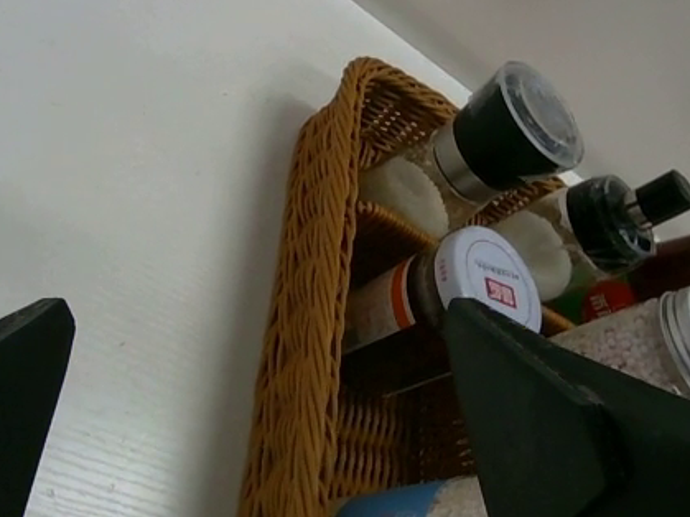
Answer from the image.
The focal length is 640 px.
L/R offset to the pale lid at (480, 267):
Right by 10cm.
